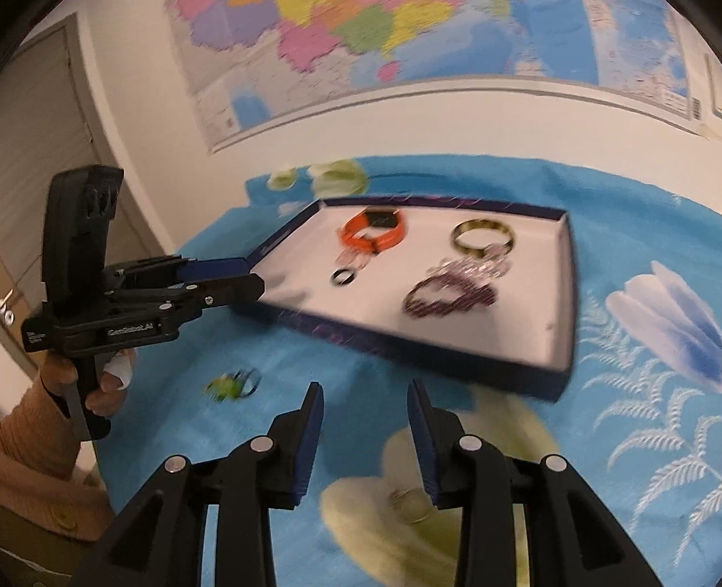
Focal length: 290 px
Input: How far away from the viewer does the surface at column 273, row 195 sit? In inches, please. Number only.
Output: 22.1
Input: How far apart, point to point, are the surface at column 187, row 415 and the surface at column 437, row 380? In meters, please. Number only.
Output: 0.193
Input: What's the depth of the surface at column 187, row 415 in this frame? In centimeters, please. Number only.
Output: 19.0
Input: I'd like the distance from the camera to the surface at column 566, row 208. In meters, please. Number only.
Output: 0.284
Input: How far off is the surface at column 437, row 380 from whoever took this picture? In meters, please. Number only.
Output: 0.165
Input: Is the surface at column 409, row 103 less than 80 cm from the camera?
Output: yep
